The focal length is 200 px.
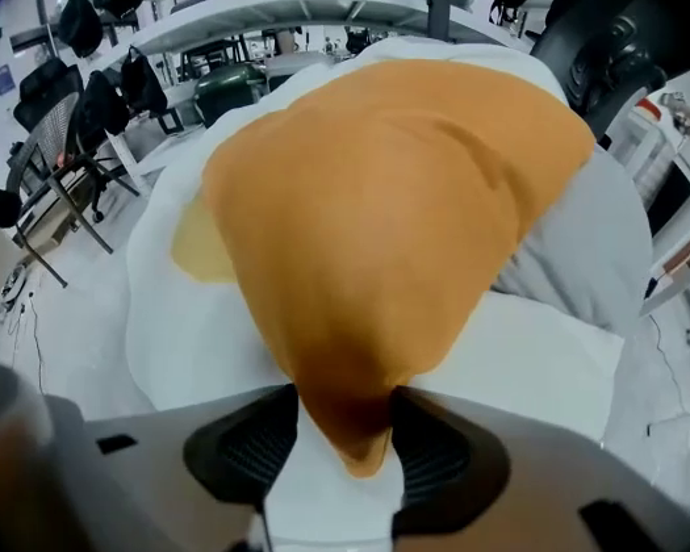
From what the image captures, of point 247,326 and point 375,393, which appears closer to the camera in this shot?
point 375,393

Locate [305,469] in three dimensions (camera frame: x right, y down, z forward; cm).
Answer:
(-2.7, 12.8, 9.7)

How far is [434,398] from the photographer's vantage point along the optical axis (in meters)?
0.08

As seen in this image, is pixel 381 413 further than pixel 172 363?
No

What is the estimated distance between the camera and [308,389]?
10.0cm

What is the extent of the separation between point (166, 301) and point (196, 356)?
11.4cm

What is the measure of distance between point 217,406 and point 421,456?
93 millimetres

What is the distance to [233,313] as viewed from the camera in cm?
17.7

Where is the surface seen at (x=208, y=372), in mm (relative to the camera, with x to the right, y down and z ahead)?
(-124, 86, 148)

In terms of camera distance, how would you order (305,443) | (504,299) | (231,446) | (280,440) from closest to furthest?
(231,446) < (280,440) < (305,443) < (504,299)

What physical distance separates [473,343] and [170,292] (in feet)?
1.12

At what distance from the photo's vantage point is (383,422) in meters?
0.09

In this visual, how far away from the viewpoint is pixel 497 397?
0.10 m

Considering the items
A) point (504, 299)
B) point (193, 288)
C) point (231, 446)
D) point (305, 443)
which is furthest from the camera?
point (193, 288)

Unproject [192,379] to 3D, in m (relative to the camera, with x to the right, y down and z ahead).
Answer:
(-0.145, 0.095, 0.147)

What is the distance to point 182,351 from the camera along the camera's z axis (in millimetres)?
164

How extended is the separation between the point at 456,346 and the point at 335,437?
101 millimetres

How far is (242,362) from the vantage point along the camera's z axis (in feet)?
0.48

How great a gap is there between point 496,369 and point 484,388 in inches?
0.66

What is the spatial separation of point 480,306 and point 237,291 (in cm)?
22.6

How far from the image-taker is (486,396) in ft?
0.34

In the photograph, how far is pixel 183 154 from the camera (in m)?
0.42

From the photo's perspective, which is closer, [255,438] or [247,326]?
[255,438]
